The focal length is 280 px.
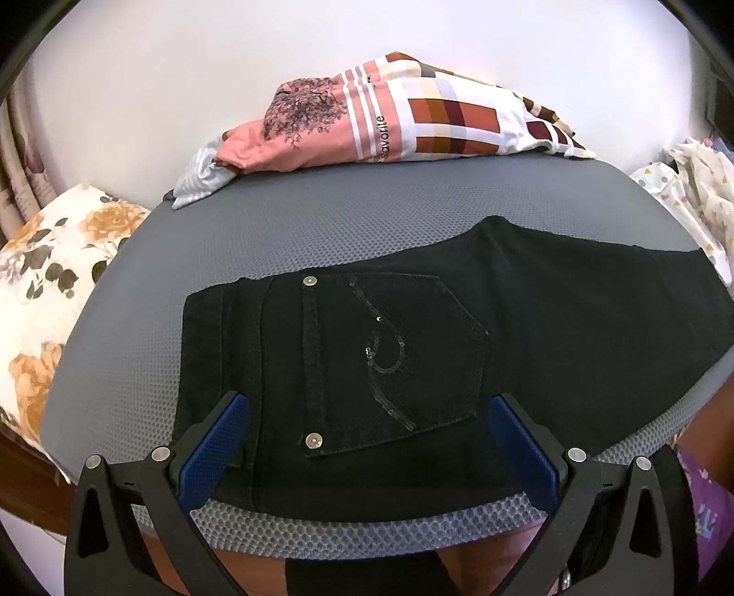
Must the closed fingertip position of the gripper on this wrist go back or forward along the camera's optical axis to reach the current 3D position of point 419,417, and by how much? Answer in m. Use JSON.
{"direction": "forward", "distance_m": 0.022}

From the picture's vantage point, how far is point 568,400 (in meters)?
0.147

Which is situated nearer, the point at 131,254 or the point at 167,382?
the point at 167,382

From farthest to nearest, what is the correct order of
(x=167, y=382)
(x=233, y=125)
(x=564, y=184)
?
(x=233, y=125) → (x=564, y=184) → (x=167, y=382)

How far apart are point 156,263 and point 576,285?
519 mm

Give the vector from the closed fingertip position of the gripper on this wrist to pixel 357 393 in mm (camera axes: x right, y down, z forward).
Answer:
(-6, 15, 32)

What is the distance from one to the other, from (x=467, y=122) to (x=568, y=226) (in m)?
0.242

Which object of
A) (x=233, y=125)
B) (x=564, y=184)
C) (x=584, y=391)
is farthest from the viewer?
(x=233, y=125)

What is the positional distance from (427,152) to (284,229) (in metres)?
0.268

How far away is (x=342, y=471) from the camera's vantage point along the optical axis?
0.133 m

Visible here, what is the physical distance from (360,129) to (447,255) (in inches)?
11.29

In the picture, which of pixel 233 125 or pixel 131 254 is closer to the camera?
pixel 131 254

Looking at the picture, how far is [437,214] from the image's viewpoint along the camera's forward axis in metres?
0.318

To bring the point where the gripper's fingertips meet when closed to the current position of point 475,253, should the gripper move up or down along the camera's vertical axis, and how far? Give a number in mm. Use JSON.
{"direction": "up", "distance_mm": 84}

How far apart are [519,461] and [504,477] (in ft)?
0.231

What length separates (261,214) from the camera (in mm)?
366

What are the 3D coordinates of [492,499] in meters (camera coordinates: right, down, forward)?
(0.071, 0.108, 0.122)

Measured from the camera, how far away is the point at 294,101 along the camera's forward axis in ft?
1.268

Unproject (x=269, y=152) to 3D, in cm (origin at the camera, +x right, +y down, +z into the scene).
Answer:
(-16.8, -26.8, 40.6)

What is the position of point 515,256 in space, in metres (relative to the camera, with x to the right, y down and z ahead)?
(0.134, -0.048, 0.227)

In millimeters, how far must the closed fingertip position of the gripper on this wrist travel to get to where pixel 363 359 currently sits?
44

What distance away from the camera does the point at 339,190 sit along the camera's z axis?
38.0cm

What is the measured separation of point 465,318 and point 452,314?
0.010m

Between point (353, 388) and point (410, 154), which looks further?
point (410, 154)

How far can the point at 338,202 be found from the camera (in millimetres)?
356

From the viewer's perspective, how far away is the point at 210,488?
0.068 metres

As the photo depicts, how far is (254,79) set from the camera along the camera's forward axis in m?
0.412
